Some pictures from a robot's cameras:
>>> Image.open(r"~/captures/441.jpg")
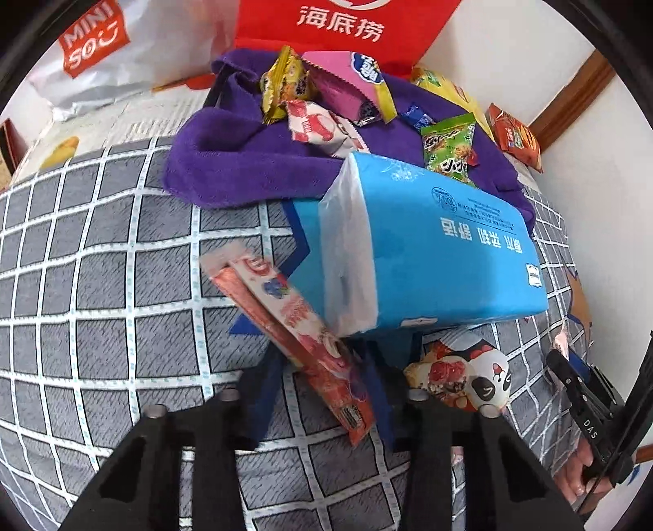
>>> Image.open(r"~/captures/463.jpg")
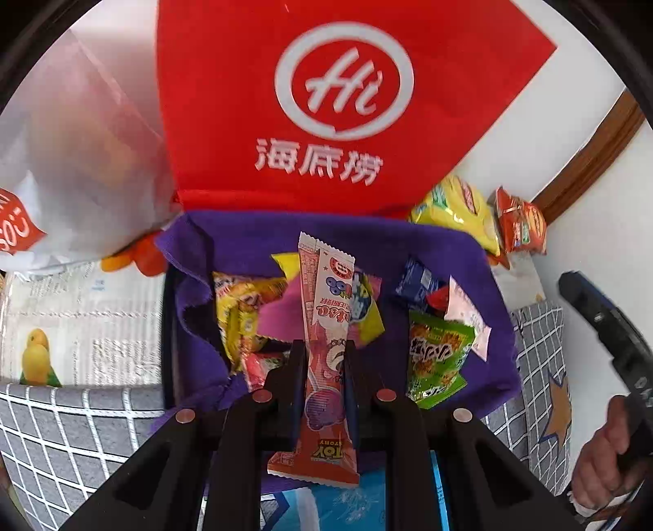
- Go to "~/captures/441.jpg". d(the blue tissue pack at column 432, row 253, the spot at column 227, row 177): 10.7cm
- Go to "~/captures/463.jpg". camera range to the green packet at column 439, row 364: 18.1cm
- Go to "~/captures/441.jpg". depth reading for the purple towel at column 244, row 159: 11.4cm
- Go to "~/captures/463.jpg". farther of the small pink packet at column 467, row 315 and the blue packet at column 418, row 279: the blue packet
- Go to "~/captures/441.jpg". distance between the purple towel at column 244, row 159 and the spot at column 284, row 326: 8.6cm
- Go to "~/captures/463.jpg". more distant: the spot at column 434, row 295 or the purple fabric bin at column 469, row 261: the purple fabric bin at column 469, row 261
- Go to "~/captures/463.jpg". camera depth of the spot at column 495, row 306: 24.2cm
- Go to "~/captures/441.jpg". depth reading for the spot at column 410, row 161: 20.4cm
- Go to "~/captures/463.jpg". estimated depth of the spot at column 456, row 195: 28.2cm
